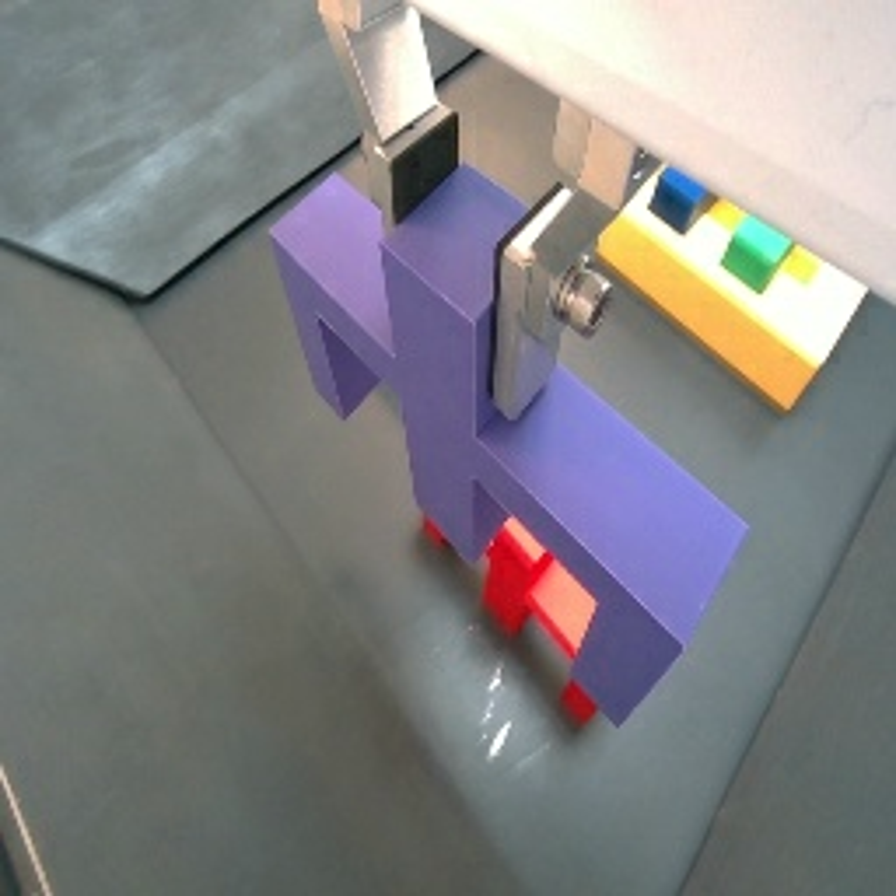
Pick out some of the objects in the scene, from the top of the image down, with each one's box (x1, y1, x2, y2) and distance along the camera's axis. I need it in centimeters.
- black mat: [0, 0, 357, 298], 50.0 cm
- black mat: [140, 56, 896, 896], 34.3 cm
- blue block: [651, 168, 714, 234], 45.4 cm
- yellow and white block: [598, 175, 864, 410], 42.9 cm
- green block: [721, 217, 791, 290], 42.6 cm
- black mat: [0, 252, 522, 896], 27.6 cm
- black mat: [686, 458, 896, 896], 30.6 cm
- red plastic block: [424, 518, 448, 546], 41.2 cm
- red plastic block: [483, 518, 553, 634], 32.0 cm
- red plastic block: [528, 560, 598, 658], 32.5 cm
- red plastic block: [560, 682, 598, 724], 35.0 cm

